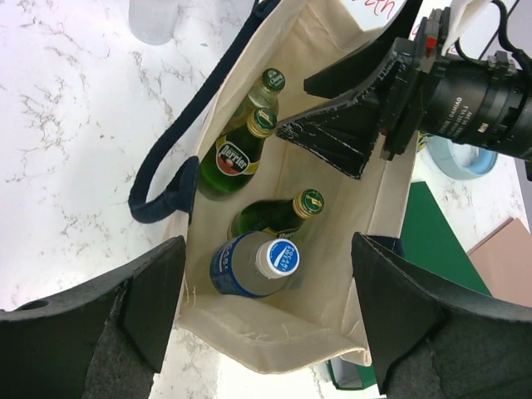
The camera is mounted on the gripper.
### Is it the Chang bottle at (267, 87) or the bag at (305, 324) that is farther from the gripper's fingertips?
the Chang bottle

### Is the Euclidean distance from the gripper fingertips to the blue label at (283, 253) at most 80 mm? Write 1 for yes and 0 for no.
0

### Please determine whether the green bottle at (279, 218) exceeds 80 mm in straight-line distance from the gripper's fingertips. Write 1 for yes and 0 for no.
1

